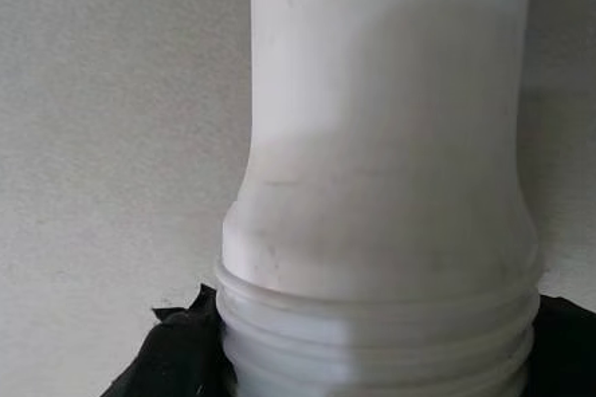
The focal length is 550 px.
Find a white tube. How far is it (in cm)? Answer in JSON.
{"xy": [379, 268], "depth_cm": 6.4}
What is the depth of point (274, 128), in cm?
7.0
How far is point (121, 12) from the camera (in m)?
0.103
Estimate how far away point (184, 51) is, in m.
0.104
